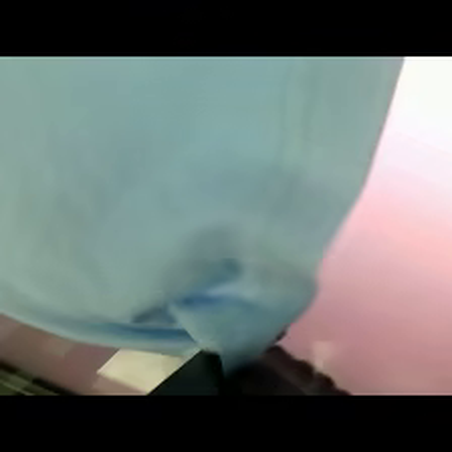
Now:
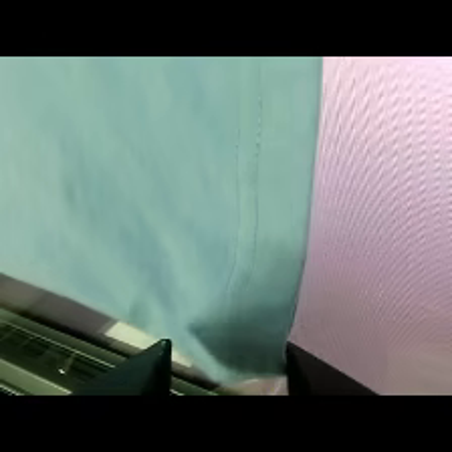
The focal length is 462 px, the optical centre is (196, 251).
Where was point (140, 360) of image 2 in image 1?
on the gripper
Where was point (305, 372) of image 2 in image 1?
on the gripper
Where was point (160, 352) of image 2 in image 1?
on the gripper
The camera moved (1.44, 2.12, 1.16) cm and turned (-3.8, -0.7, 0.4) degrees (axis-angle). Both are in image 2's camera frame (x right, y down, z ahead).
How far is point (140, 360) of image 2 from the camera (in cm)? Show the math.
Same point in image 1: it moves with the camera, so can't triangulate
Depth ≈ 16.6 cm
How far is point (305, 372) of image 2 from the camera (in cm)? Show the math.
Same point in image 1: it moves with the camera, so can't triangulate
Depth ≈ 15.7 cm
